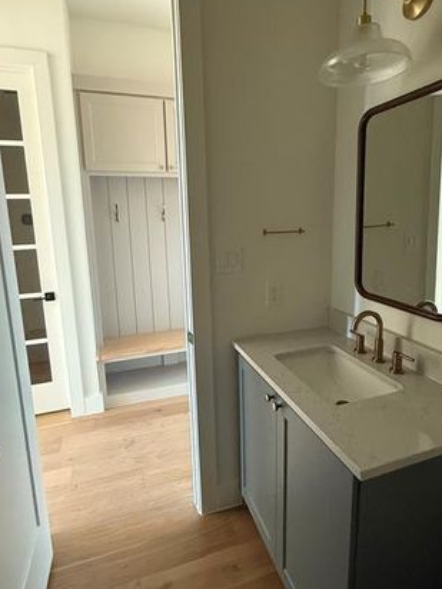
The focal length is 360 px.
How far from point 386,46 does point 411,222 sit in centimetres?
61

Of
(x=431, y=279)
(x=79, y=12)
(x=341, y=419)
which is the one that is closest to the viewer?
(x=341, y=419)

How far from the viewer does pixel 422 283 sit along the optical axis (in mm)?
1276

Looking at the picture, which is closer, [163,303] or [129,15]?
[129,15]

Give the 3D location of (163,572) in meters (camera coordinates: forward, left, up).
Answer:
(1.57, 0.23, -1.14)

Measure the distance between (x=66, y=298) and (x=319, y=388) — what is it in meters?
1.86

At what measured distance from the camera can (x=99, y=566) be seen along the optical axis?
5.29 ft

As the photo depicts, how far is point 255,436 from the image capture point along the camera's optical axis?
1568 millimetres

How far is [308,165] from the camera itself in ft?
5.35

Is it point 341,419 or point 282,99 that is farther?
point 282,99

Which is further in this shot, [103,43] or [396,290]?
[103,43]

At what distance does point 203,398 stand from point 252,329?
383 mm

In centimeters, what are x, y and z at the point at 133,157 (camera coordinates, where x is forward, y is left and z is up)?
(263, 63, 101)

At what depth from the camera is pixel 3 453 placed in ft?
3.71

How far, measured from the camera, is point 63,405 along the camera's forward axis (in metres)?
2.83

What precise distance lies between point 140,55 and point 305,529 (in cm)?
304

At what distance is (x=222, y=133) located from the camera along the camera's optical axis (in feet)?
4.85

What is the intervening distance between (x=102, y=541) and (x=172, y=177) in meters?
2.37

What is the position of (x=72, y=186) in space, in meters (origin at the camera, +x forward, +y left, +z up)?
(2.44, 1.00, 0.74)

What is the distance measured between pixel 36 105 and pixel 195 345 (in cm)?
189

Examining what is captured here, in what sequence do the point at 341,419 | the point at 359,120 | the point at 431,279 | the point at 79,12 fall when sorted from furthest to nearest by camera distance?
the point at 79,12 > the point at 359,120 > the point at 431,279 > the point at 341,419

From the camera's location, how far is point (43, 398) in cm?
276

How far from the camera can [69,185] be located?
2432 millimetres
